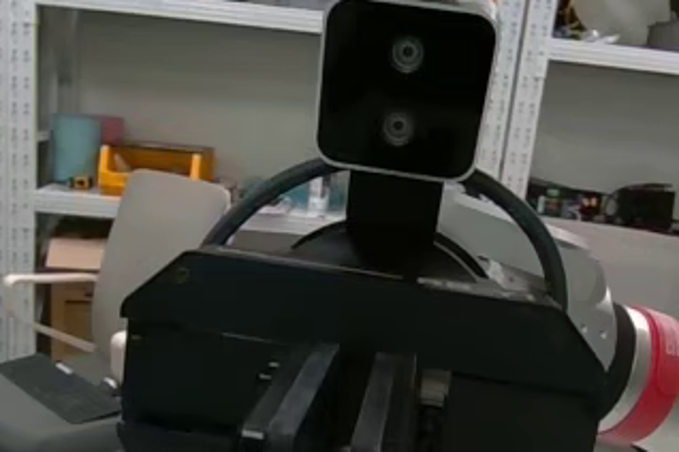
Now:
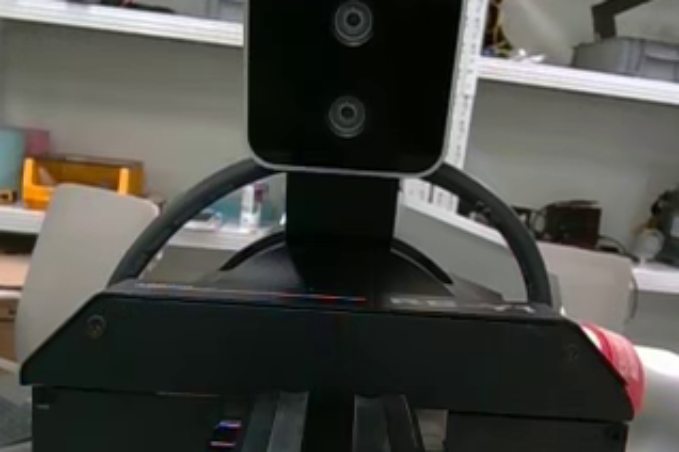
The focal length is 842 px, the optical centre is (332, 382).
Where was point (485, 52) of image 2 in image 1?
[557, 33]
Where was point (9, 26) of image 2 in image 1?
[86, 17]
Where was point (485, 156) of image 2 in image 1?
[555, 139]
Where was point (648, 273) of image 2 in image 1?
out of view
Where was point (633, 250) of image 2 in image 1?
out of view
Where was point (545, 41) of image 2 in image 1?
[619, 21]
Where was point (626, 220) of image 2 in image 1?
out of view
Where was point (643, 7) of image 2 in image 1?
out of view
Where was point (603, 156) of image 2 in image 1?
[677, 138]
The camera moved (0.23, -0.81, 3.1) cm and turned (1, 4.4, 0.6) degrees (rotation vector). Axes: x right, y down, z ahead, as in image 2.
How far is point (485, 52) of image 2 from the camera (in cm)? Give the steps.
In image 1: (557, 33)
Lens distortion: small
Corrected for the turn = (557, 33) rotated by (-1, -4.4, -0.6) degrees = (484, 54)
Disparity in y = 54 - 52 = 2 px, too small to triangulate
Estimated depth ≈ 265.7 cm
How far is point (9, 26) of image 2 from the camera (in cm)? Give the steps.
In image 1: (86, 17)
Lens distortion: small
Corrected for the turn = (86, 17) rotated by (-1, -4.4, -0.6) degrees = (12, 28)
Disparity in x = 12 - 9 = 3 px, too small to triangulate
Estimated depth ≈ 280.0 cm
